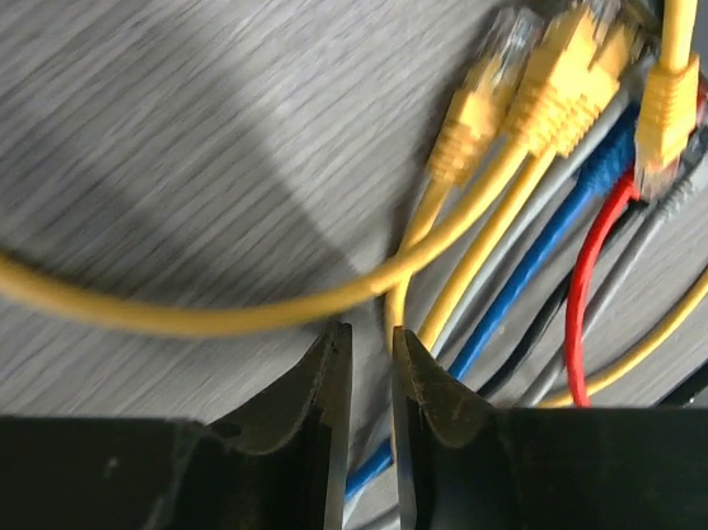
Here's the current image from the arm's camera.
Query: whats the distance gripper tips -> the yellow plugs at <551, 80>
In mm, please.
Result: 83 mm.
